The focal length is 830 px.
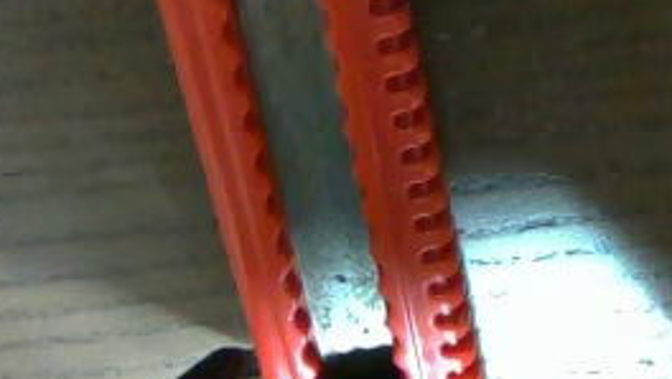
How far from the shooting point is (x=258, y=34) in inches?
3.61

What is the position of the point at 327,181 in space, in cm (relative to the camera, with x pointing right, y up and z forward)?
(-0.1, 0.1, 9.7)

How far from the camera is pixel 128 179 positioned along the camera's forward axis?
102mm

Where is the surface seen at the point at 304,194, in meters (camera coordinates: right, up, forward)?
(-0.003, 0.000, 0.098)

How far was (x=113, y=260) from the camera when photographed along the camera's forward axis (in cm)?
10.7

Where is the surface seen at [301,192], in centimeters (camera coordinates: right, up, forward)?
(-0.4, 0.0, 9.8)

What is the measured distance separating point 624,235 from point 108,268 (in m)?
0.06

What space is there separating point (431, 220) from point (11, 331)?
2.21 inches

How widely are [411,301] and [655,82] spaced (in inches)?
1.47

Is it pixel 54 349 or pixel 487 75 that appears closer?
pixel 487 75

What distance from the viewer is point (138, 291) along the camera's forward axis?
0.11 metres

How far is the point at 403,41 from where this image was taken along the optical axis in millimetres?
86

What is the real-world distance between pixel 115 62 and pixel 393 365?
0.157 feet

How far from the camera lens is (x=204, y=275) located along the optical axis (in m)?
0.11

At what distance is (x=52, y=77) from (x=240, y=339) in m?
0.04

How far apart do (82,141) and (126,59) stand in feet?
0.04

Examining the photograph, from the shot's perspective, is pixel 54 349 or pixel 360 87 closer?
pixel 360 87

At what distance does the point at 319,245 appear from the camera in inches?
3.93

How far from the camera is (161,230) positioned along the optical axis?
4.11 inches

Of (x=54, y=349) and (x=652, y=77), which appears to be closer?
(x=652, y=77)

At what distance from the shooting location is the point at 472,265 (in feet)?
0.33
